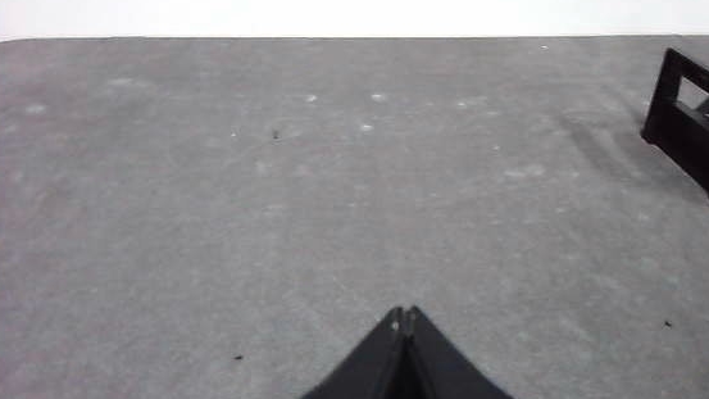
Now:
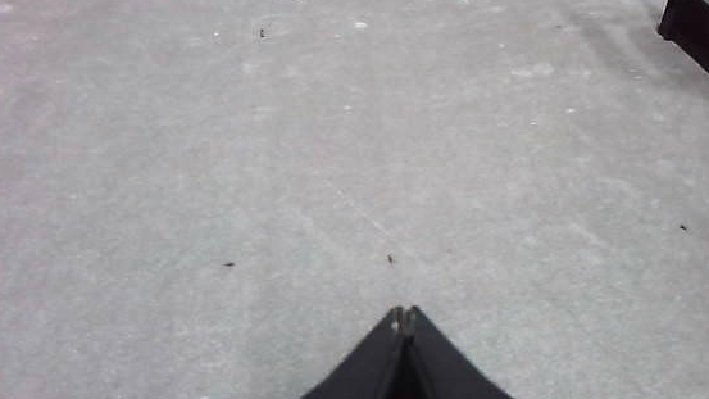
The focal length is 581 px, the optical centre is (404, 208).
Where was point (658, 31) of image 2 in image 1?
[642, 135]
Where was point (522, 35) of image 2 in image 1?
[515, 137]
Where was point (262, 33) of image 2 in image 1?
[275, 135]
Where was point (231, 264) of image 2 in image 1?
[240, 358]
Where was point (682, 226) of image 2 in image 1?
[667, 322]
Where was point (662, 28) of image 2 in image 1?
[645, 133]
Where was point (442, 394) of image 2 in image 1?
on the gripper
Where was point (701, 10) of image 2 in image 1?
[680, 119]
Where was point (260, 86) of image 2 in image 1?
[272, 185]
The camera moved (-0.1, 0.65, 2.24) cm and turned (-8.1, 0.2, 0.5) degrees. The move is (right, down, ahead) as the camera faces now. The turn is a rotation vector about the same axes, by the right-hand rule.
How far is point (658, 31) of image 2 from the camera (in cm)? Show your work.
In image 1: (642, 135)
Lens distortion: small
With the camera's turn undone = (642, 135) rotated by (8.1, -0.2, -0.5) degrees = (645, 47)
Parallax in y = 47 − 31 = 16 px
Pixels from centre = 47 − 208 = -161 px
Depth = (focal length × move down − pixels from centre × move ahead) / parallax = (581 × 0.65 − (-161) × 2.24) / 16 = (377.65 − (-360.64)) / 16 = 738.29 / 16 = 46.1 cm
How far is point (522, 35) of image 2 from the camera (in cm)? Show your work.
In image 1: (515, 137)
Lens distortion: small
With the camera's turn undone = (515, 137) rotated by (8.1, -0.2, -0.5) degrees = (515, 51)
Parallax in y = 51 − 35 = 16 px
Pixels from centre = 51 − 208 = -157 px
Depth = (focal length × move down − pixels from centre × move ahead) / parallax = (581 × 0.65 − (-157) × 2.24) / 16 = (377.65 − (-351.68)) / 16 = 729.33 / 16 = 45.6 cm
